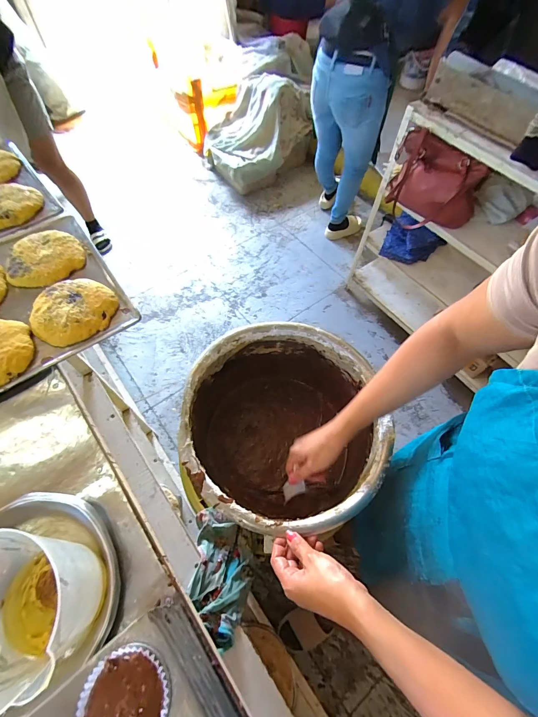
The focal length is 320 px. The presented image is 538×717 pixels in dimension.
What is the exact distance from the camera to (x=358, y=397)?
475 millimetres

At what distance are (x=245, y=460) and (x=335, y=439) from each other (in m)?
0.26

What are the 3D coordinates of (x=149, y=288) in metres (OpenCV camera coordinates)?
(-0.653, -0.384, 1.729)

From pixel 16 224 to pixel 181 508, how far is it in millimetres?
774

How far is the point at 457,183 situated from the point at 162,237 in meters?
1.63

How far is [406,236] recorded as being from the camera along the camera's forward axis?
1.31 meters

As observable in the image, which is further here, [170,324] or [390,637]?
[170,324]

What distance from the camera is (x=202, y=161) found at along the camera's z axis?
2.26 metres

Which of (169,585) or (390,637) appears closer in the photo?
(390,637)

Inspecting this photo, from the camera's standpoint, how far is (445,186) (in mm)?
992

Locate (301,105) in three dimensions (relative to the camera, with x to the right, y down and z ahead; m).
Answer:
(0.220, -1.723, 2.151)

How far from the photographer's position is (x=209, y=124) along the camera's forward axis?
227.2 cm

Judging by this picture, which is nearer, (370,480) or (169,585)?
(169,585)

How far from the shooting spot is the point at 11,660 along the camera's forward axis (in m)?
0.31

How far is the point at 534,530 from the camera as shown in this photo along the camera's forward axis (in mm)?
180

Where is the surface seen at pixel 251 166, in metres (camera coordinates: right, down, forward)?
(-0.114, -1.235, 2.029)

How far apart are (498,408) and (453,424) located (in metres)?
0.21

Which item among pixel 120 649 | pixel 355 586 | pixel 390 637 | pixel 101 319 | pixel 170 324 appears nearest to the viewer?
pixel 120 649

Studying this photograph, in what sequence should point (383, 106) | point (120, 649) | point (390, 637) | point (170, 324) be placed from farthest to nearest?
point (170, 324), point (383, 106), point (390, 637), point (120, 649)

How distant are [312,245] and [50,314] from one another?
63.96 inches

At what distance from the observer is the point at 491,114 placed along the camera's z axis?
939 mm

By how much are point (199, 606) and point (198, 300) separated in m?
1.38

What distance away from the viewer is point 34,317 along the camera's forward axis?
1.677ft
